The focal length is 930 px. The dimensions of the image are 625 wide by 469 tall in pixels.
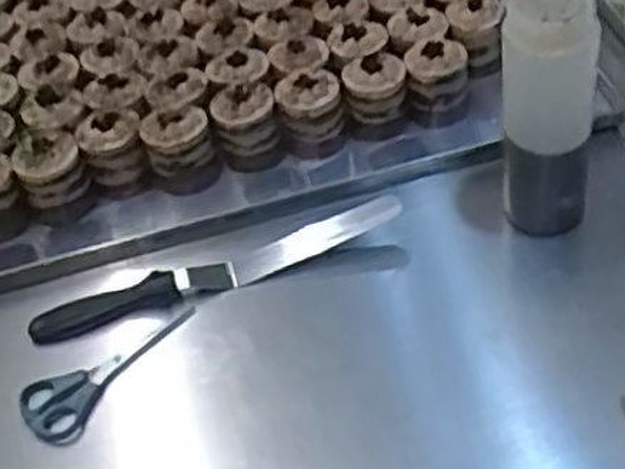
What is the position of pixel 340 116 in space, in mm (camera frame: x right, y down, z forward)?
(26, -110, 863)

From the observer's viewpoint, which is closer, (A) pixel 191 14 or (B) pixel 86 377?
(B) pixel 86 377

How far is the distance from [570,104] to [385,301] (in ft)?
0.71

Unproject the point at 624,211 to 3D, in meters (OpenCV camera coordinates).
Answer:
(0.265, -0.019, 0.774)

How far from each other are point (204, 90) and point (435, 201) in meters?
0.24

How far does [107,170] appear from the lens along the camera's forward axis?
2.815 ft

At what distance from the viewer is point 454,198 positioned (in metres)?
0.83

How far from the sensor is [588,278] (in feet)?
2.47

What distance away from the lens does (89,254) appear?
0.82 m

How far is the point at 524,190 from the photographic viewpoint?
0.78 meters

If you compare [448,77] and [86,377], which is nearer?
[86,377]

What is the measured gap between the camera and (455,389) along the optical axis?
0.70m

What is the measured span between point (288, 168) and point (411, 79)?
0.14 metres

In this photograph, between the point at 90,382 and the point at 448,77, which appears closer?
the point at 90,382

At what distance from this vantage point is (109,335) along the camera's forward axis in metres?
0.77

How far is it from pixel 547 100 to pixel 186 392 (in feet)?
1.16

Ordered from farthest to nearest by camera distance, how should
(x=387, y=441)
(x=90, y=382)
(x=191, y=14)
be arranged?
(x=191, y=14), (x=90, y=382), (x=387, y=441)

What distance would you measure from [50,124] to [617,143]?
1.705 ft

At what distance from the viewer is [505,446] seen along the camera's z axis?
0.66 m

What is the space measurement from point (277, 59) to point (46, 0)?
0.28 meters

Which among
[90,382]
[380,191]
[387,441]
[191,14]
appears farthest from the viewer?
[191,14]

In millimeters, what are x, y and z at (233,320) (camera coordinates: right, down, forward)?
(-64, 69, 774)

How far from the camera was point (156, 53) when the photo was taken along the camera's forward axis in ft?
3.06
